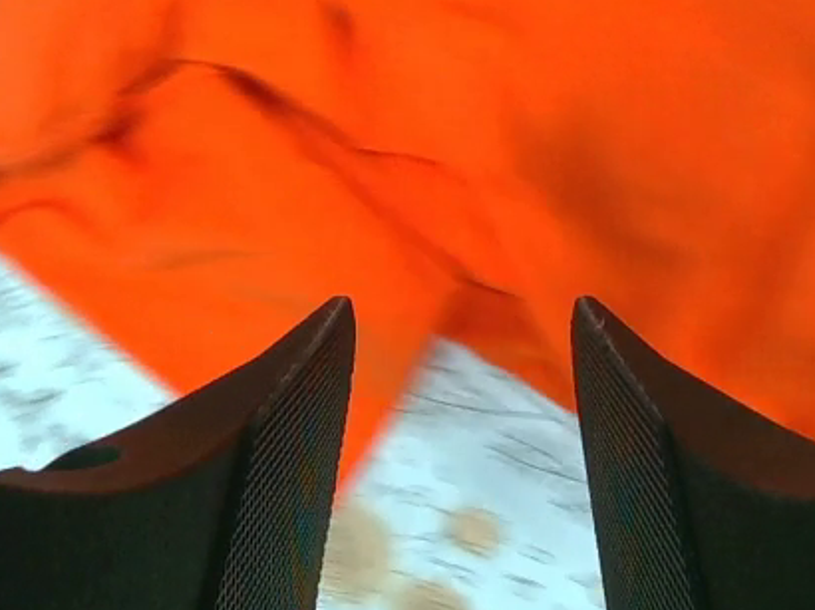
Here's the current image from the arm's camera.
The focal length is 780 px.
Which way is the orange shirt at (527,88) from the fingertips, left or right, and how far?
About 1.9 centimetres right.
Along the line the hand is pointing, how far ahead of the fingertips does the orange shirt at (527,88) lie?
Around 9.7 centimetres to go.
